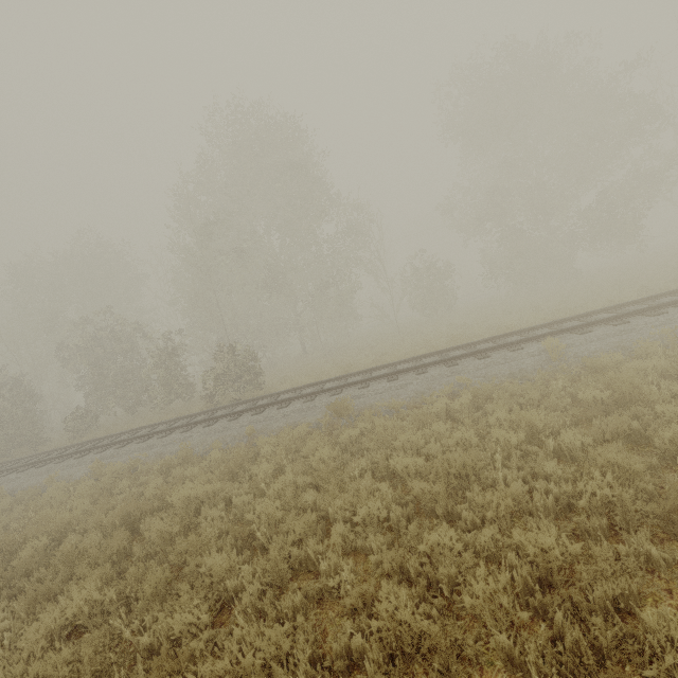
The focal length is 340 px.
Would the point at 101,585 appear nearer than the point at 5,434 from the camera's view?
Yes

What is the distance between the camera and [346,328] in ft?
100

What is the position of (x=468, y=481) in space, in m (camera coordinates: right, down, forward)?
(2.24, 2.46, 5.86)

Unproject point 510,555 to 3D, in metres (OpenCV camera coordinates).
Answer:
(1.93, 2.45, 3.83)

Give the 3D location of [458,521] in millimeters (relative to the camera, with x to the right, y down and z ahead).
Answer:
(1631, 2502, 4641)

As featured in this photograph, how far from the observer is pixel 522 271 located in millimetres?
25906

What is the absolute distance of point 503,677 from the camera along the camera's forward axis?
298 cm

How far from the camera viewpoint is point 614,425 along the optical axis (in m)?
5.32

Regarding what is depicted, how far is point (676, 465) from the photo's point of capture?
4840mm

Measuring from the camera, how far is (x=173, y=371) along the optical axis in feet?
66.3

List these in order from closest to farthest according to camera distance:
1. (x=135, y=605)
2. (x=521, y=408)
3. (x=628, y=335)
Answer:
1. (x=135, y=605)
2. (x=521, y=408)
3. (x=628, y=335)

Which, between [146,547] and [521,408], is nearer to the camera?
[146,547]

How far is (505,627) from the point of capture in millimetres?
3143

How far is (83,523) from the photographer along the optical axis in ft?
25.9

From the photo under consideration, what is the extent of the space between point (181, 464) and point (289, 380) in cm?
811

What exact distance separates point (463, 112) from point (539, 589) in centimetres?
3256

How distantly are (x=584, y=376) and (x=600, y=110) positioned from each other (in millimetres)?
25440

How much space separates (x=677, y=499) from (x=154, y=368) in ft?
66.5

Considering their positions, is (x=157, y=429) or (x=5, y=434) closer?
(x=157, y=429)

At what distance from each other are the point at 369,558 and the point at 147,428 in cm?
1376

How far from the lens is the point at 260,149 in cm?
2175

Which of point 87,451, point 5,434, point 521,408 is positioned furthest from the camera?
point 5,434

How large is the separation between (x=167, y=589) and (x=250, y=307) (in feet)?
75.4
